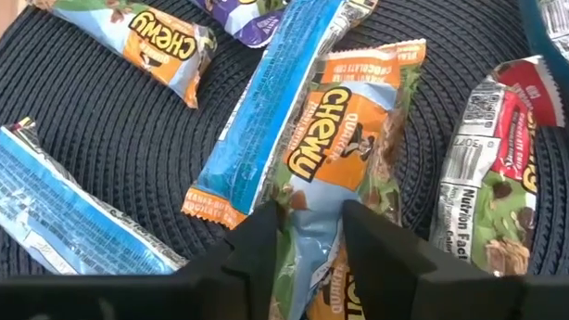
Which has more distance from the camera: point 554,217 or point 253,313?

Point 554,217.

Give an estimate of the distance between point 173,19 and point 253,313. (in cm)

Roughly 13.7 cm.

how far is it point 98,241 to point 453,281
(in cm)

Roughly 11.7 cm.

From the camera, how far is point 453,281 in cm?

Roughly 4.9 cm.

what is distance of point 173,19 to the camera
(in cm)

Roughly 14.5 cm.

